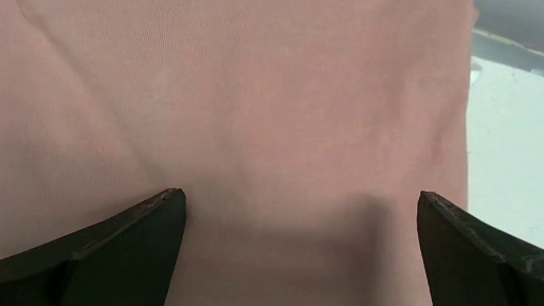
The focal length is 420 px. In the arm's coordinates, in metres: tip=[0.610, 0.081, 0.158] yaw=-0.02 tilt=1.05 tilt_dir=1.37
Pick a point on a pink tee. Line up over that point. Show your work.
Pink tee: pixel (248, 107)
Spot straight below the gripper: (279, 201)
Gap right in the image: about -0.015 m
Gap up in the image: about 0.041 m
Image right, in the arm's axes = (cos(yaw), sin(yaw)) = (cos(-0.02), sin(-0.02)) = (1.000, -0.020)
Image up, in the arm's axes = (-sin(yaw), cos(yaw)) = (0.020, 1.000)
Move = gap right * image right + gap up * image up = -0.015 * (1.000, -0.020) + 0.041 * (0.020, 1.000) = (-0.014, 0.041) m
Target = tip + move = (0.610, 0.081) + (-0.014, 0.041) = (0.596, 0.122) m
Distance to move = sqrt((-0.014)^2 + 0.041^2) = 0.043 m
Lined up to begin with (within 0.02 m)? 0.043 >= 0.02, so no
